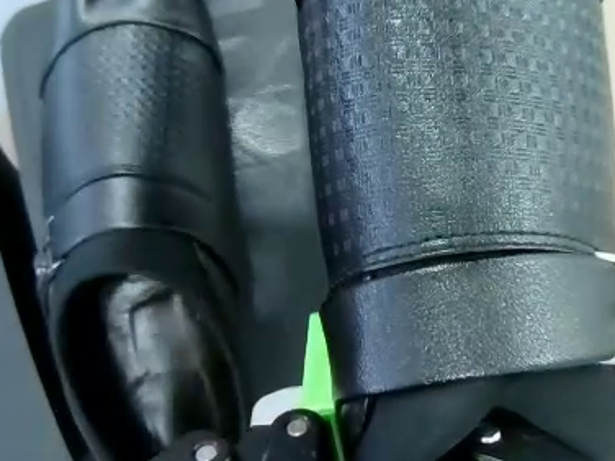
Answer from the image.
<question>Checking: how far is the black shoe at x=458, y=111 from my camera right now? Reply in plain English.</question>
<answer>0.099 m or so.</answer>
<question>Checking: how far is pixel x=223, y=154 from my camera right now? Reply in plain English.</question>
<answer>0.232 m or so.</answer>
<question>Checking: how far is pixel x=385, y=388 from my camera right now? Reply in plain English.</question>
<answer>0.098 m or so.</answer>
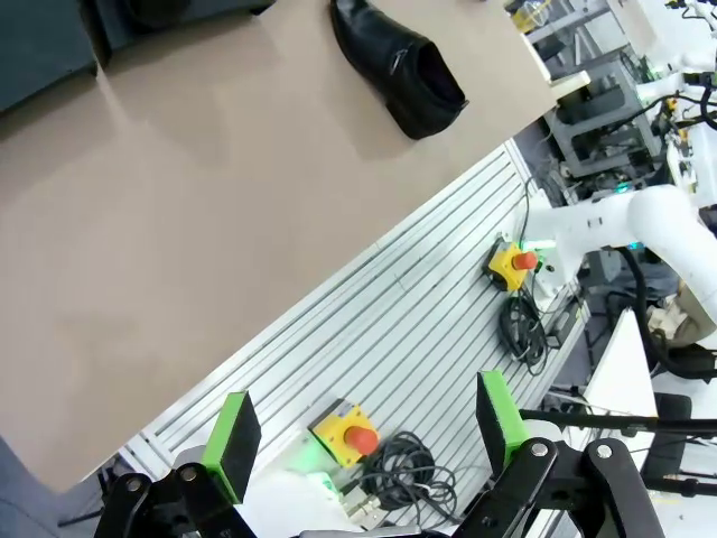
<question>Checking: how far is the table at x=168, y=257 from my camera right now? Reply in plain English.</question>
<answer>0.393 m or so.</answer>
<question>Checking: how far is pixel x=129, y=177 from my camera right now? Reply in plain English.</question>
<answer>0.373 m or so.</answer>
<question>Checking: how far is pixel x=63, y=317 from my camera right now? Reply in plain English.</question>
<answer>0.326 m or so.</answer>
